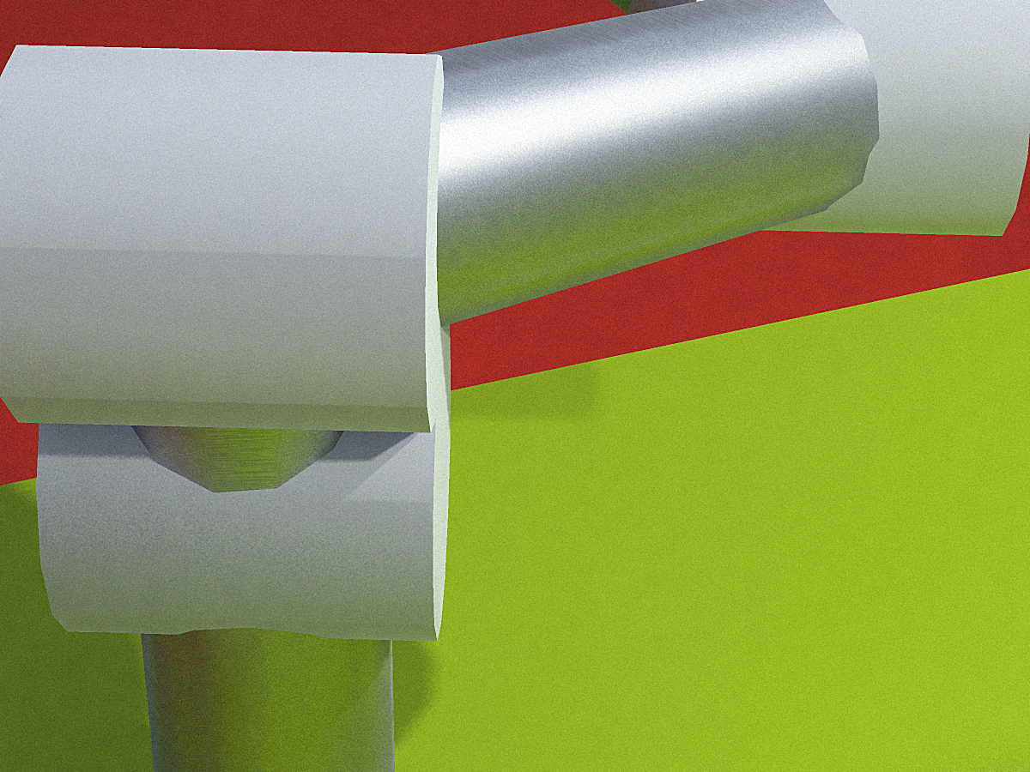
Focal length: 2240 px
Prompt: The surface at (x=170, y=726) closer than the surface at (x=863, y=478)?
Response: Yes.

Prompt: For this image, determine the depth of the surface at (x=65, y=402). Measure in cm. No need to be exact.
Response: 55

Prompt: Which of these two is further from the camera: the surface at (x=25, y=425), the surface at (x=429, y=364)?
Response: surface at (x=25, y=425)

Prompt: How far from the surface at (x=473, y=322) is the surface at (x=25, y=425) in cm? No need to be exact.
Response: 49

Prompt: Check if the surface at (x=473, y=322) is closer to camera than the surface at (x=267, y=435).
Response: No.

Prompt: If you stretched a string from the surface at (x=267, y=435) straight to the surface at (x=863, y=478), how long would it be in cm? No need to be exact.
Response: 46

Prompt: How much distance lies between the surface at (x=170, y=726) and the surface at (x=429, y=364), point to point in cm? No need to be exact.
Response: 17

